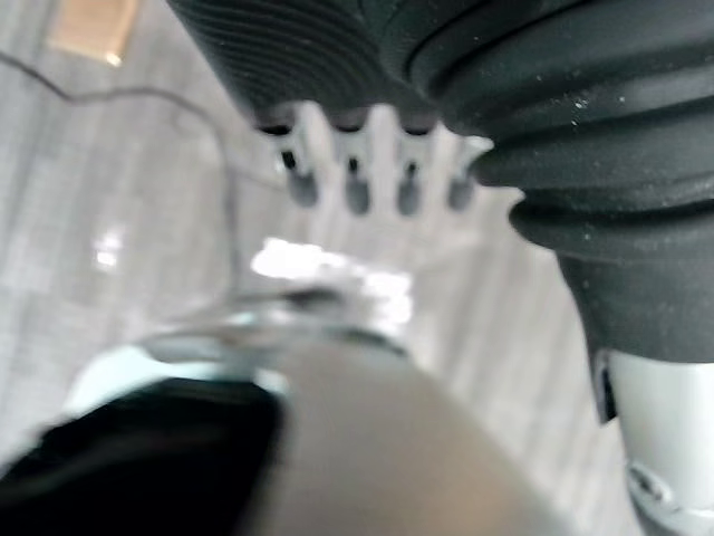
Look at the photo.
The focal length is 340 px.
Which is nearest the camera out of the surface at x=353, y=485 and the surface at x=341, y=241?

The surface at x=353, y=485

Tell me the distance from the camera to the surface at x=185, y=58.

53.3 cm

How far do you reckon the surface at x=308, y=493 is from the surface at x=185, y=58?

65.1 cm

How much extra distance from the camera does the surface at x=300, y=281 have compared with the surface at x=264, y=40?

49.6 cm

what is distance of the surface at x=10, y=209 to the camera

52.6 cm

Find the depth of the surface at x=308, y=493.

11.0 cm

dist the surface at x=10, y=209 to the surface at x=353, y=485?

71.5 cm

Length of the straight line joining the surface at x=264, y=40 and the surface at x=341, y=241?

49.8 cm

